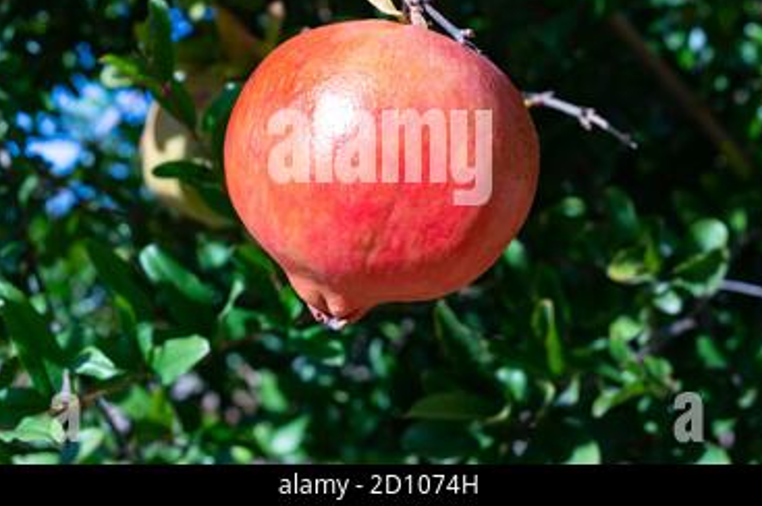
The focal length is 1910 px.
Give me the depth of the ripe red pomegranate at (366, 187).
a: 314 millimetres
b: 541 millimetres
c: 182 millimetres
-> b
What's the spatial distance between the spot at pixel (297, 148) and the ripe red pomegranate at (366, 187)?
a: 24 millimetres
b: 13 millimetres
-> a
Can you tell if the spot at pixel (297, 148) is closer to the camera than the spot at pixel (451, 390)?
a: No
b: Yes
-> b
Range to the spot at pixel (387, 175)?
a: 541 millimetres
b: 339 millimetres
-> a
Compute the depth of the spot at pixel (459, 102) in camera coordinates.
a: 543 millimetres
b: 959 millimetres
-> a
